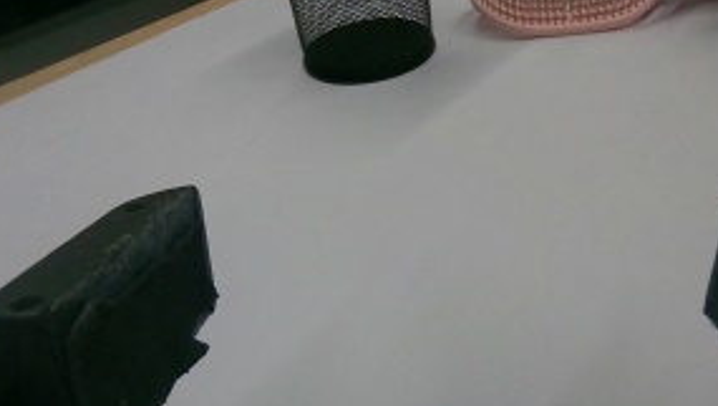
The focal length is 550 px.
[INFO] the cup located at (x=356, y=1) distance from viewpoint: 29.6 cm.
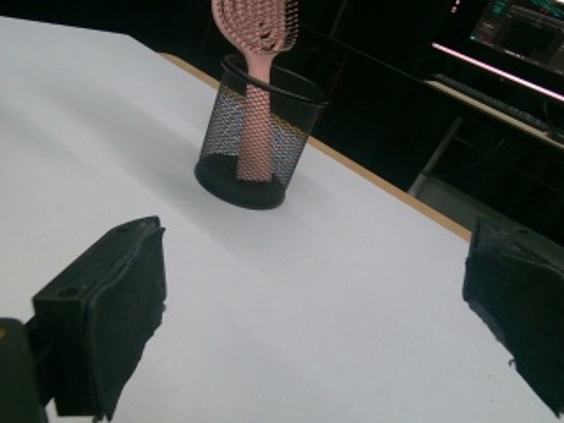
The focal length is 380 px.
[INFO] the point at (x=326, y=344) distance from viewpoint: 21.9 cm.
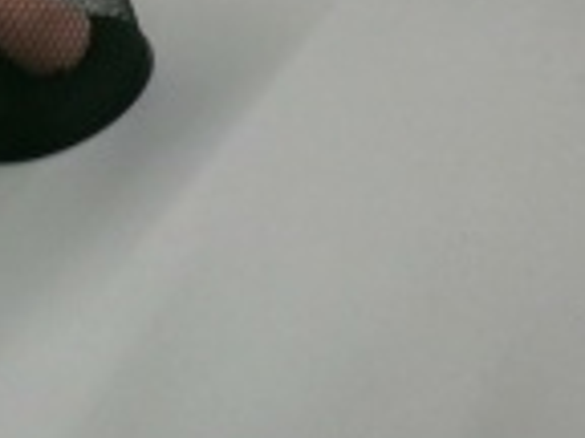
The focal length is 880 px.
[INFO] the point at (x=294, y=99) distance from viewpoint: 28.8 cm.
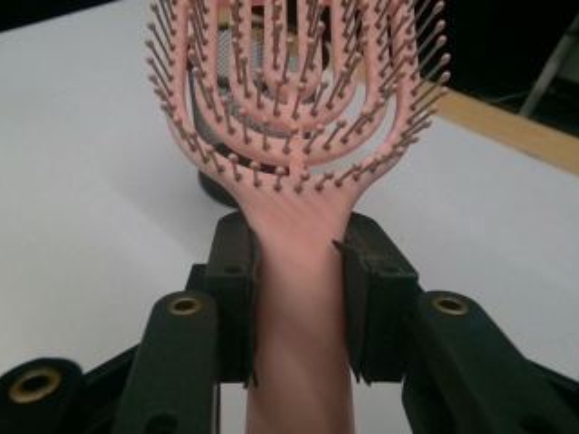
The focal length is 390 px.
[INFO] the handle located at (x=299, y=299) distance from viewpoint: 8.4 cm.
